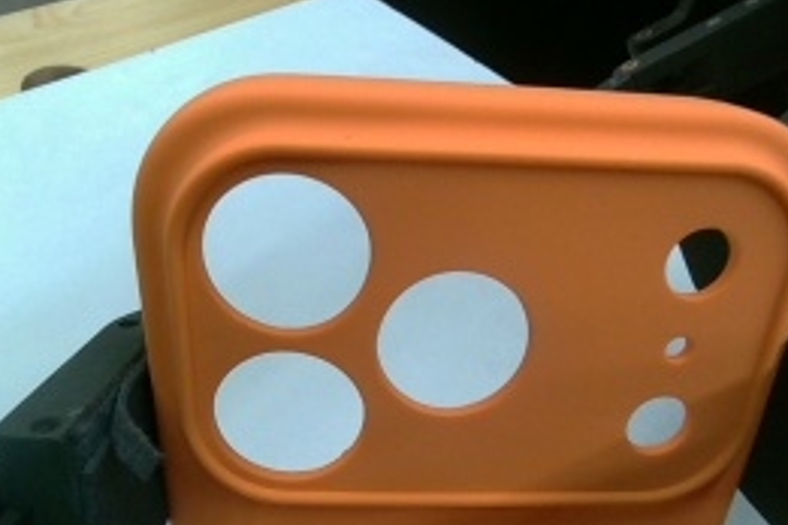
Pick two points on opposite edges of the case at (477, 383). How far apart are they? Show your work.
Physical size ≈ 6.9 cm
Edges: (155, 383), (771, 383)
Size in the image = 771 − 155 = 616 px
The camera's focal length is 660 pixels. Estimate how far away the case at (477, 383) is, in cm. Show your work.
Depth = focal length × physical size / size in the image = 660 × 6.9 / 616 = 7.4 cm
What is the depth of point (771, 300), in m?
0.07
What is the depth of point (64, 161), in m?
0.33
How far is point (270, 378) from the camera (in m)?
0.28
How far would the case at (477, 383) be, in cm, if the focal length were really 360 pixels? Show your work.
Depth = focal length × physical size / size in the image = 360 × 6.9 / 616 = 4.0 cm
